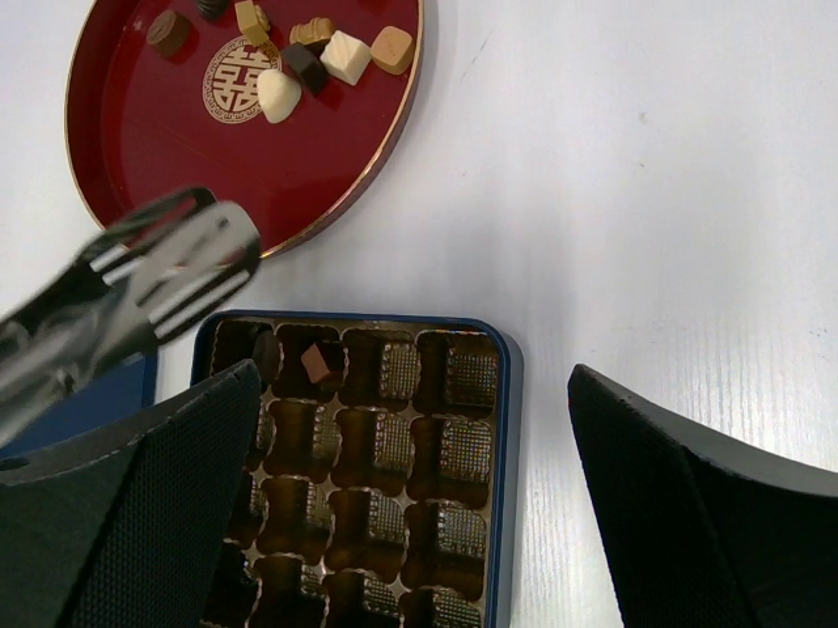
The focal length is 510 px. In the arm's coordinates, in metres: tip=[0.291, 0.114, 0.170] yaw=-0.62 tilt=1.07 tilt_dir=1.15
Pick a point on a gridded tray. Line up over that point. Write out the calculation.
Gridded tray: pixel (362, 520)
Spot straight below the gripper: (488, 383)
Gap right in the image ≈ -0.085 m
Gap up in the image ≈ -0.078 m
Image right, in the arm's axes = (cos(yaw), sin(yaw)) = (cos(-0.62), sin(-0.62)) = (0.814, -0.581)
Image up, in the arm's axes = (-sin(yaw), cos(yaw)) = (0.581, 0.814)
Move = gap right * image right + gap up * image up = -0.085 * (0.814, -0.581) + (-0.078) * (0.581, 0.814) = (-0.115, -0.014) m
Goal = tip + move = (0.291, 0.114) + (-0.115, -0.014) = (0.176, 0.100) m
Distance to move = sqrt((-0.115)^2 + (-0.014)^2) = 0.116 m
Lined up to begin with (within 0.02 m)? 0.116 >= 0.02, so no
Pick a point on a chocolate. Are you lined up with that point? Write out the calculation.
Chocolate: pixel (297, 58)
Spot straight below the gripper: (488, 383)
Gap right in the image ≈ -0.128 m
Gap up in the image ≈ 0.214 m
Image right, in the arm's axes = (cos(yaw), sin(yaw)) = (cos(-0.62), sin(-0.62)) = (0.814, -0.581)
Image up, in the arm's axes = (-sin(yaw), cos(yaw)) = (0.581, 0.814)
Move = gap right * image right + gap up * image up = -0.128 * (0.814, -0.581) + 0.214 * (0.581, 0.814) = (0.020, 0.249) m
Goal = tip + move = (0.291, 0.114) + (0.020, 0.249) = (0.311, 0.363) m
Distance to move = sqrt(0.020^2 + 0.249^2) = 0.250 m
Lined up (within 0.02 m)? 0.250 >= 0.02, so no
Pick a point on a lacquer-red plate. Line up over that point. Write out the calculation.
Lacquer-red plate: pixel (159, 124)
Spot straight below the gripper: (488, 383)
Gap right in the image ≈ -0.271 m
Gap up in the image ≈ 0.206 m
Image right, in the arm's axes = (cos(yaw), sin(yaw)) = (cos(-0.62), sin(-0.62)) = (0.814, -0.581)
Image up, in the arm's axes = (-sin(yaw), cos(yaw)) = (0.581, 0.814)
Move = gap right * image right + gap up * image up = -0.271 * (0.814, -0.581) + 0.206 * (0.581, 0.814) = (-0.101, 0.325) m
Goal = tip + move = (0.291, 0.114) + (-0.101, 0.325) = (0.190, 0.439) m
Distance to move = sqrt((-0.101)^2 + 0.325^2) = 0.340 m
Lined up to begin with (within 0.02 m)? 0.340 >= 0.02, so no
